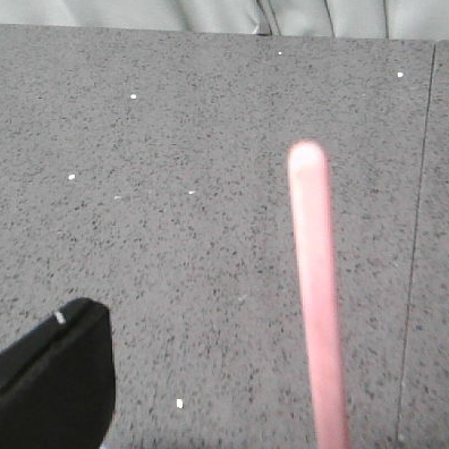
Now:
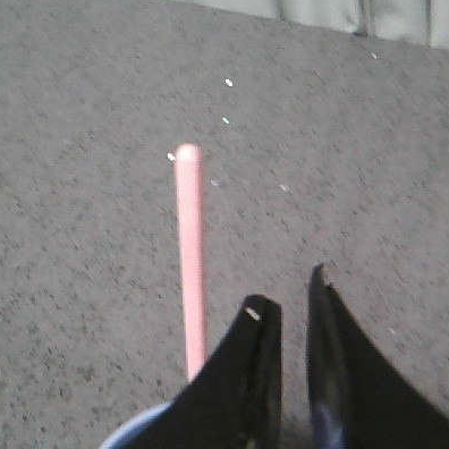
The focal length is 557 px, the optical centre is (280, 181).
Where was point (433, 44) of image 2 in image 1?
[338, 34]
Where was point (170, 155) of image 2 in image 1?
[70, 176]
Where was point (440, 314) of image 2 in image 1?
[355, 299]
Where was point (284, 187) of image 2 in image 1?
[190, 192]
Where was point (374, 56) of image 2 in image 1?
[280, 52]
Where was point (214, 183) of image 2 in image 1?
[117, 197]
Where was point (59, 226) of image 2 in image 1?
out of view
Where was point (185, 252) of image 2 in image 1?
moved
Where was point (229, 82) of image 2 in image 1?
[134, 96]
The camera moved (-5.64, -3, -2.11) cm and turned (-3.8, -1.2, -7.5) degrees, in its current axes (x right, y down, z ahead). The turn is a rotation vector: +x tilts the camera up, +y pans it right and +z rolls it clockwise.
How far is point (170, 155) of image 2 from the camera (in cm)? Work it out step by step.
Match in image 1: (70, 176)
Lens distortion: small
With the camera's turn undone = (70, 176) rotated by (3.8, 1.2, 7.5) degrees = (87, 113)
Shift in x = 87 - 170 = -83 px
Pixels from centre = 87 - 280 = -193 px
Depth = (focal length × move right - pixels from centre × move ahead) / shift = (557 × (-5.64) - (-193) × (-2.11)) / (-83) = (-3141.48 - 407.23) / (-83) = -3548.71 / (-83) = 42.8 cm
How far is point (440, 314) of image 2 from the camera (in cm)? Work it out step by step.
Match in image 1: (355, 299)
Lens distortion: small
With the camera's turn undone = (355, 299) rotated by (3.8, 1.2, 7.5) degrees = (352, 271)
Shift in x = 352 - 440 = -88 px
Pixels from centre = 352 - 280 = 72 px
Depth = (focal length × move right - pixels from centre × move ahead) / shift = (557 × (-5.64) - 72 × (-2.11)) / (-88) = (-3141.48 - (-151.92)) / (-88) = -2989.56 / (-88) = 34.0 cm
